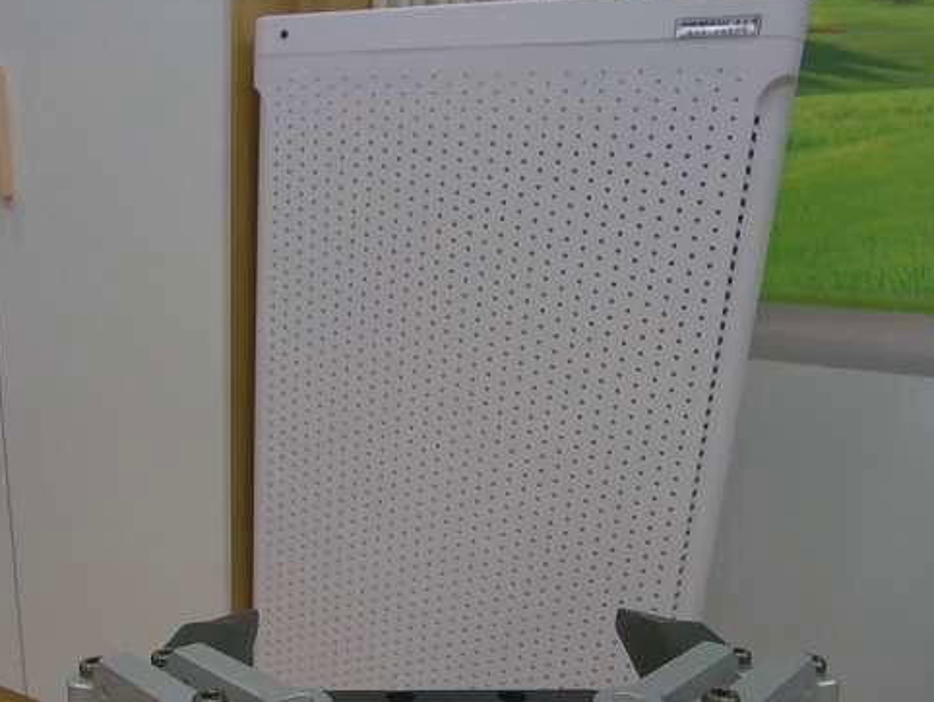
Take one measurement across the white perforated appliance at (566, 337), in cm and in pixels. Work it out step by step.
Real size ≈ 54.2 cm
Edges: (259, 336), (749, 338)
Size in the image = √((749 − 259)² + (338 − 336)²) = 490 px
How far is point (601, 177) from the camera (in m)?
0.729
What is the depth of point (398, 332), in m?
0.853
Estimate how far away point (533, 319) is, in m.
0.786
